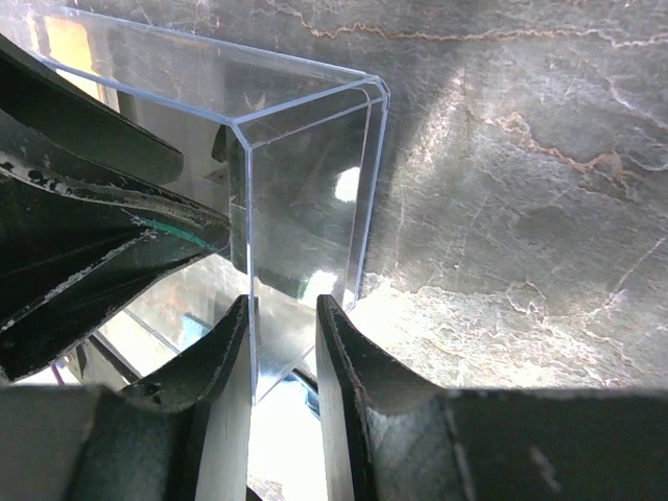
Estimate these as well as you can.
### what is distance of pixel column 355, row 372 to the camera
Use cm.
8.5

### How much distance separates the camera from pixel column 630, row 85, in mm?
105

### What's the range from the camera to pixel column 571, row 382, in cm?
14.4

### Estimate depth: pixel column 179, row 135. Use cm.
19.8

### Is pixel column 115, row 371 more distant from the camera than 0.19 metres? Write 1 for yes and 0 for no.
1

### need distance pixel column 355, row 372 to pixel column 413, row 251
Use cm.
7.9

